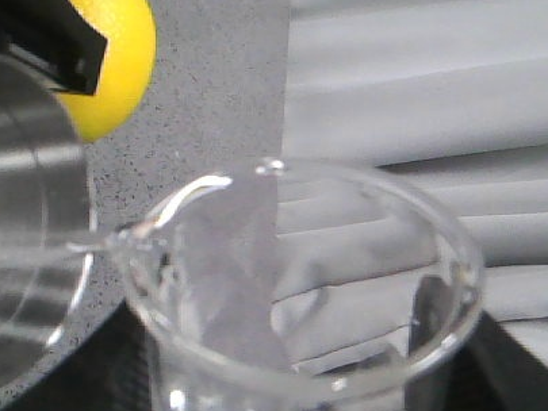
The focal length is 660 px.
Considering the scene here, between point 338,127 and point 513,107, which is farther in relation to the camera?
point 338,127

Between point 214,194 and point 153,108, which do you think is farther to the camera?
point 153,108

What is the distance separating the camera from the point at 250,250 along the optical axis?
0.119m

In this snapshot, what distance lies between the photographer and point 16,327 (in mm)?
110

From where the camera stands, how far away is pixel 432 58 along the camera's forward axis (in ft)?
2.160

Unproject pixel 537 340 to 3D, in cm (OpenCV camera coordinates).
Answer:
(20.3, 10.3, 51.4)

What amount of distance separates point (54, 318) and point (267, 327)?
41mm

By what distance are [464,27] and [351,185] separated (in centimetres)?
61.3

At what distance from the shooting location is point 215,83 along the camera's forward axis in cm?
53.9

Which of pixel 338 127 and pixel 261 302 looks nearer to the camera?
pixel 261 302

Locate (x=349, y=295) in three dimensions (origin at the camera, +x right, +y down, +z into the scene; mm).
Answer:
(15, 18, 133)

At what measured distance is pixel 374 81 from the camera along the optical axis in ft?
2.163

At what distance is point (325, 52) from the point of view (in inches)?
27.59

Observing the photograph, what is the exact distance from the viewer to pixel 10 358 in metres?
0.106

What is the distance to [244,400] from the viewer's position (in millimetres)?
83
